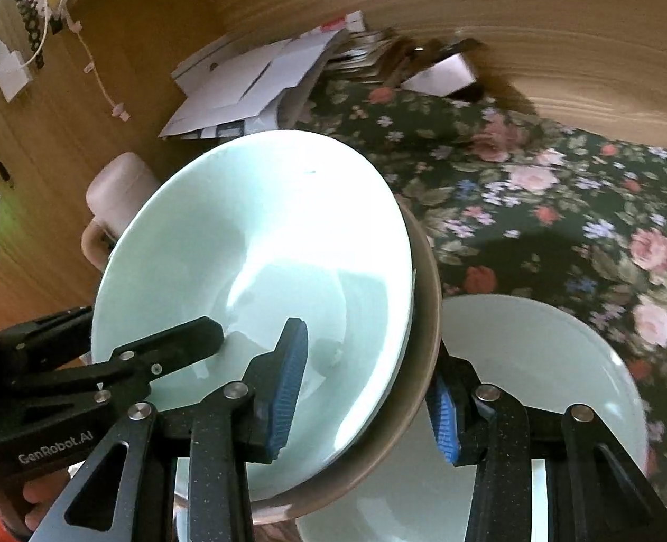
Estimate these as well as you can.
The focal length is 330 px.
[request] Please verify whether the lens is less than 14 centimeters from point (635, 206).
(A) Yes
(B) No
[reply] (B) No
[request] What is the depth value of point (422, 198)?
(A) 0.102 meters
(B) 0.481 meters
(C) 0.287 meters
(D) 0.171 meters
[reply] (C) 0.287 meters
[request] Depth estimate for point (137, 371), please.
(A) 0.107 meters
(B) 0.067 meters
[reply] (A) 0.107 meters
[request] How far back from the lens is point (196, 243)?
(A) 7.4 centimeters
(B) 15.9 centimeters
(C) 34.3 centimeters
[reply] (B) 15.9 centimeters
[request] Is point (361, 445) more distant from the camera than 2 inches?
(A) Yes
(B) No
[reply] (A) Yes
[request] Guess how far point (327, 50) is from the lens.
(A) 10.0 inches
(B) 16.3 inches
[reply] (A) 10.0 inches
